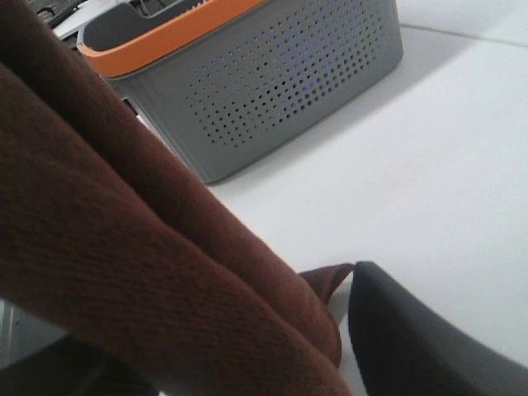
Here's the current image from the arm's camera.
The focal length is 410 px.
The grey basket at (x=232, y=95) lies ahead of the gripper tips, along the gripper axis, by 23.7 cm.
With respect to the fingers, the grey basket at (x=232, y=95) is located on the left.
